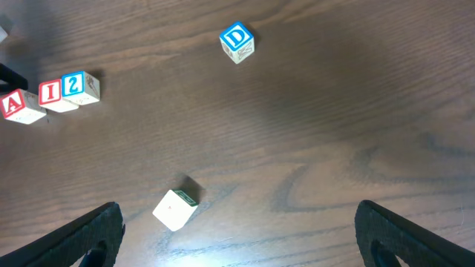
If you stood in front of the camera, facing it, which way, right or left, would you turn your head to look straight at the blue-faced cube at (x=79, y=90)? Right
Viewing this photo the right way up, on which side of the blue-faced cube at (x=79, y=90) does the block at (x=236, y=38) appear: right or left? Right
